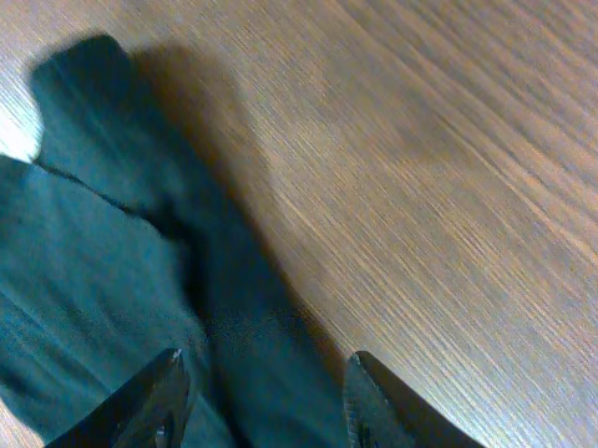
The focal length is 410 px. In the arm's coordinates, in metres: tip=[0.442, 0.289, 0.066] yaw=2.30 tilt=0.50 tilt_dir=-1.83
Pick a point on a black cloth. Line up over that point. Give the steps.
Black cloth: pixel (100, 249)
Spot straight below the gripper: (317, 306)
Gap right in the image ≈ -0.091 m
Gap up in the image ≈ 0.022 m
Image right, in the arm's axes = (cos(yaw), sin(yaw)) = (cos(2.30), sin(2.30)) = (-0.666, 0.746)
Image up, in the arm's axes = (-sin(yaw), cos(yaw)) = (-0.746, -0.666)
Move = gap right × image right + gap up × image up = -0.091 × (-0.666, 0.746) + 0.022 × (-0.746, -0.666) = (0.044, -0.083) m
New position = tip + move = (0.442, 0.289) + (0.044, -0.083) = (0.486, 0.206) m
Length of the move = √(0.044² + (-0.083)²) = 0.094 m
Lined up already (within 0.02 m)? 0.094 ≥ 0.02, so no
